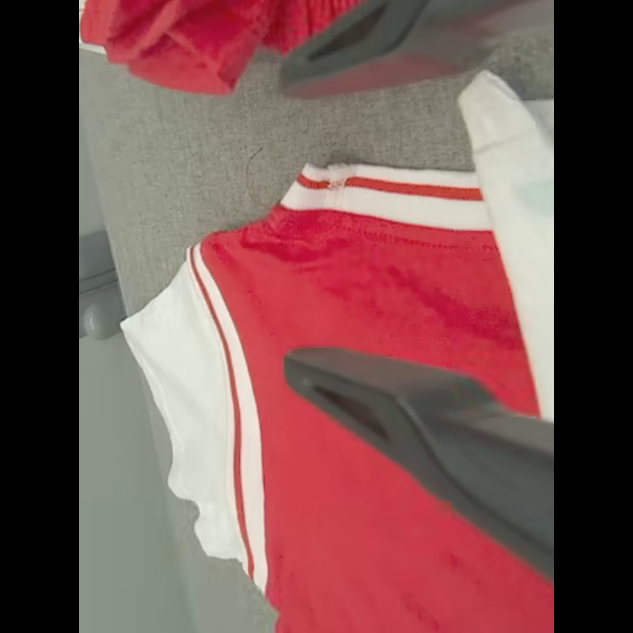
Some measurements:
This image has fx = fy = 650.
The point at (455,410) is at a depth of 86mm.
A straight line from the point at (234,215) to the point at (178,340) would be 67mm long.
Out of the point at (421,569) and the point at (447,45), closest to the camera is the point at (447,45).
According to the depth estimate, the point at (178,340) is 270mm from the camera.
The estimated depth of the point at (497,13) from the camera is 73mm.
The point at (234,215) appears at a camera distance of 230mm.
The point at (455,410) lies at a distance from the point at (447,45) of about 47mm.
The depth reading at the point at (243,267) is 223mm.
